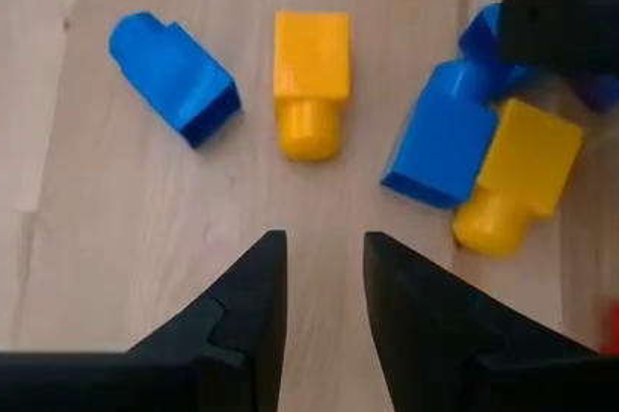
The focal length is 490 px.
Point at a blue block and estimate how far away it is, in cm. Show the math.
Location: (175, 79)
Opposite edges: (120, 20), (224, 124)
Size in pixels = sqrt((224 - 120)^2 + (124 - 20)^2) = 147 px
True size ≈ 6.3 cm
Distance from the camera = focal length * true size / size in pixels = 490 * 6.3 / 147 = 21.0 cm
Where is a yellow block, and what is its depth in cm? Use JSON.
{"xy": [311, 85], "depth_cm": 19.8}
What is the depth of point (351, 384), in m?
0.21
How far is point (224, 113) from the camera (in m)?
0.22
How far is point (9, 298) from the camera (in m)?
0.21
